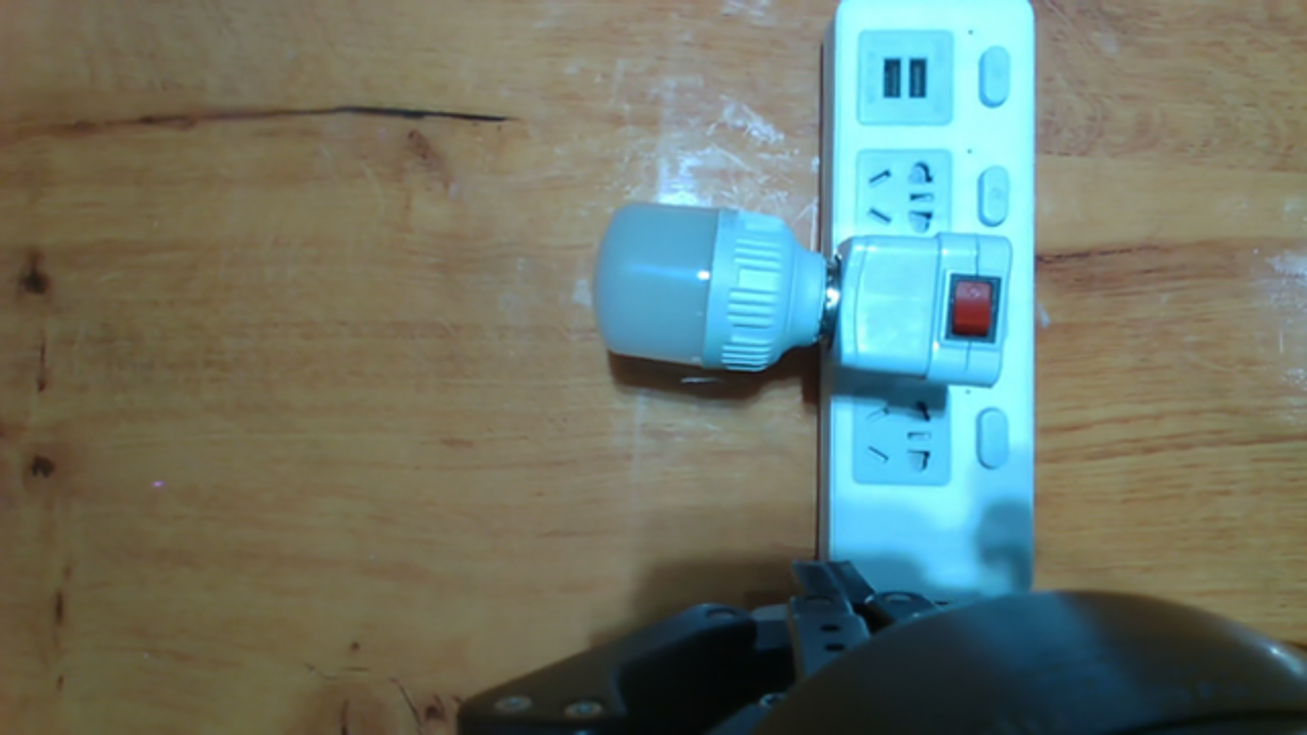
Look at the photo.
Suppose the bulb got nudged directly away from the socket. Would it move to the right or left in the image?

Left.

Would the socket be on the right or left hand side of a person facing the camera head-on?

Left.

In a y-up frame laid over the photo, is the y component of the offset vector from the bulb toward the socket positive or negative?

Positive.

